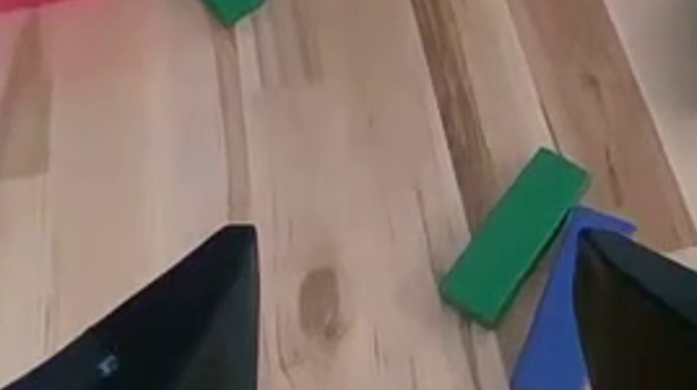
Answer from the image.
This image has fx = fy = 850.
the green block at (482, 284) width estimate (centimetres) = 2.4
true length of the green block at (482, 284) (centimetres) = 7.3
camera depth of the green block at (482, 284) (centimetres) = 32.2
